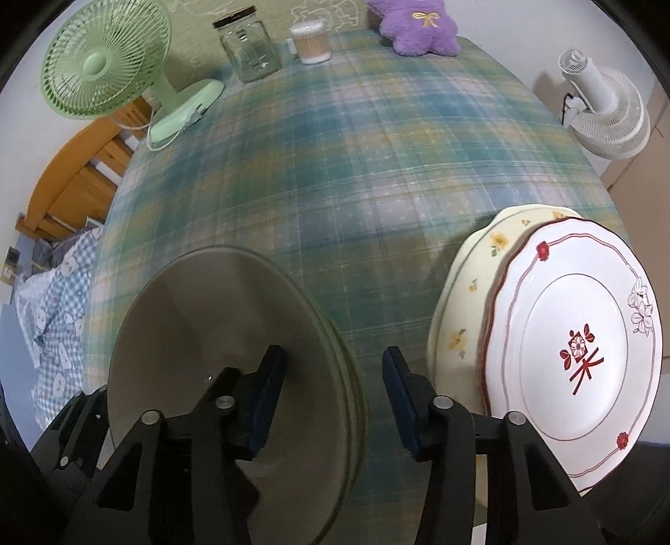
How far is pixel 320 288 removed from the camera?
0.18 metres

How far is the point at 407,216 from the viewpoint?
18.8 cm

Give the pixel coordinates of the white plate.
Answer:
[586,348]

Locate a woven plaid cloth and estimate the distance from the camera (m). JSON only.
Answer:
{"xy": [356, 176], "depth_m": 0.208}

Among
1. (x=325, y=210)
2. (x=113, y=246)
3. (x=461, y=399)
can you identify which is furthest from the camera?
(x=113, y=246)

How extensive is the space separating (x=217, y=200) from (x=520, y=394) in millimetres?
296

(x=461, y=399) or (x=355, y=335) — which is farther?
(x=355, y=335)

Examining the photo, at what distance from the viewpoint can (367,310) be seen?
0.568 feet

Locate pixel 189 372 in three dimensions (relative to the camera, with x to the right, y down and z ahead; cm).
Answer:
(-7.9, 4.6, 12.0)

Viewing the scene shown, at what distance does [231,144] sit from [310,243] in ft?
0.61

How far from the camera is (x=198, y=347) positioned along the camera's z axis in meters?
0.12

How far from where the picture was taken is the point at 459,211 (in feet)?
0.59

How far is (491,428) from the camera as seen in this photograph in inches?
2.51

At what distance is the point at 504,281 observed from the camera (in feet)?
0.38

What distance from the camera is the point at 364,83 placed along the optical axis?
0.26 meters

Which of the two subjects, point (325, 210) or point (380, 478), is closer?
point (380, 478)

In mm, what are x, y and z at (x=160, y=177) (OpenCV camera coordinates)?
(-241, -152, 277)

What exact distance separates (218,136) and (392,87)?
231 mm

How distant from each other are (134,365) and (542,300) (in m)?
0.23
